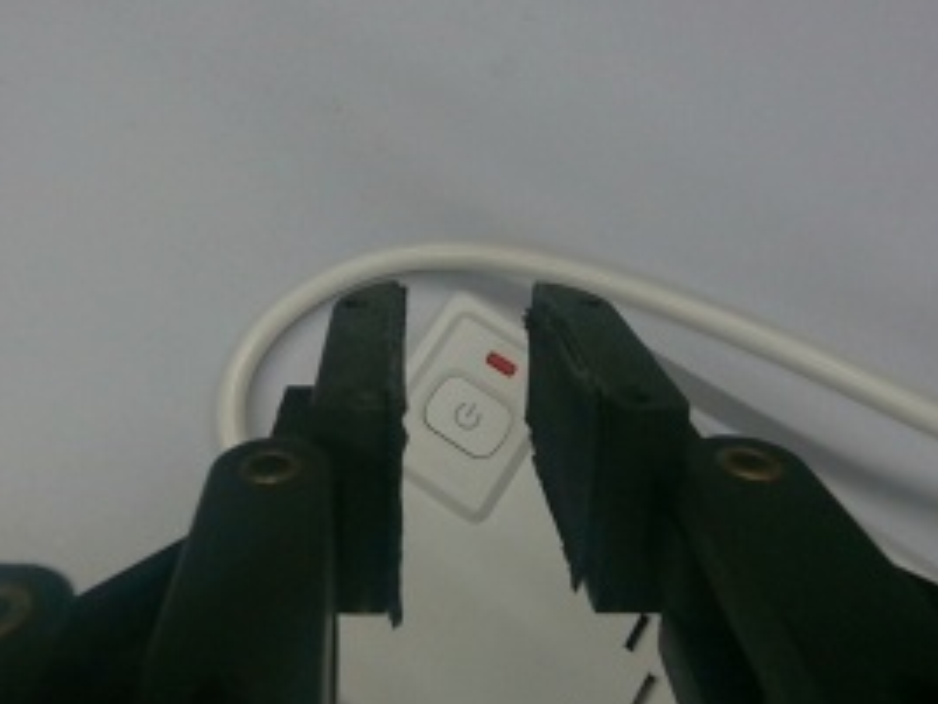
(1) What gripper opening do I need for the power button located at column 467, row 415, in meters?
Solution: 0.012 meters.
